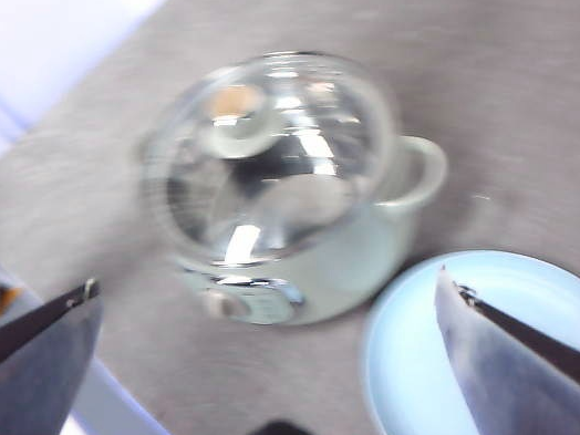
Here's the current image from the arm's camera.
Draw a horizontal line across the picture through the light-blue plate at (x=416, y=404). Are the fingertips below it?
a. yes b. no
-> b
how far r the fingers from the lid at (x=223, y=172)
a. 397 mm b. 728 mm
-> a
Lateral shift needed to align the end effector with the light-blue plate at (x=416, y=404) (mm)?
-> 16 mm right
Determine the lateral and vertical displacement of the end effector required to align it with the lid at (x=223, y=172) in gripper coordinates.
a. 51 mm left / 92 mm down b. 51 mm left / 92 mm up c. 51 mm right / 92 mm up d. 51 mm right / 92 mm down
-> a
